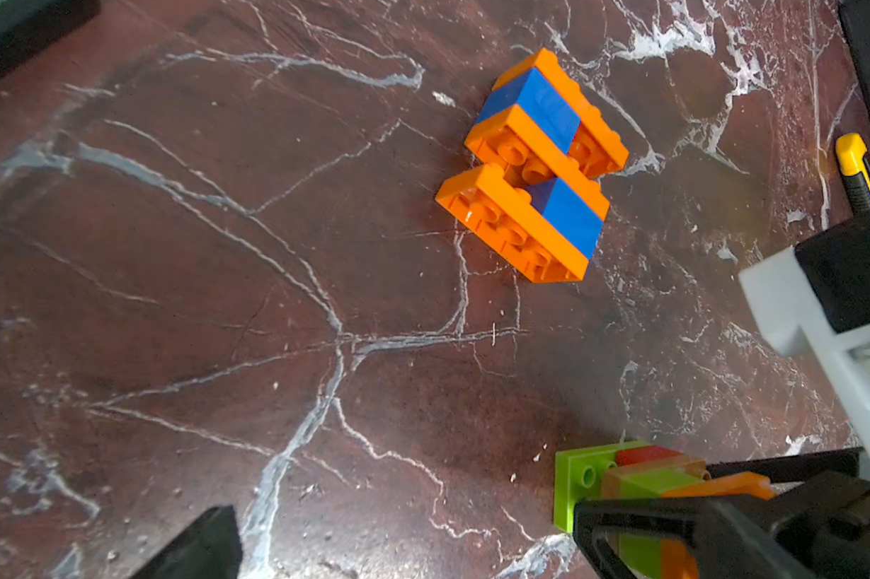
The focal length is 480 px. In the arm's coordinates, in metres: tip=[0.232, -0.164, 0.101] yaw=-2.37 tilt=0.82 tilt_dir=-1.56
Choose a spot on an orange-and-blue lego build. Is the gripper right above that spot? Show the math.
Orange-and-blue lego build: pixel (597, 150)
Where the gripper would land: (316, 431)
Gap right in the picture ≈ 0.117 m
Gap up in the picture ≈ 0.107 m
Picture right, in the arm's axes = (cos(yaw), sin(yaw)) = (cos(-2.37), sin(-2.37)) = (-0.717, -0.697)
Picture up, in the arm's axes = (-sin(yaw), cos(yaw)) = (0.697, -0.717)
Move = gap right · picture right + gap up · picture up = 0.117 · (-0.717, -0.697) + 0.107 · (0.697, -0.717) = (-0.009, -0.158) m
Goal = tip + move = (0.232, -0.164) + (-0.009, -0.158) = (0.223, -0.322) m
Length of the move = √((-0.009)² + (-0.158)²) = 0.158 m
Lined up (within 0.02 m)? 0.158 ≥ 0.02, so no
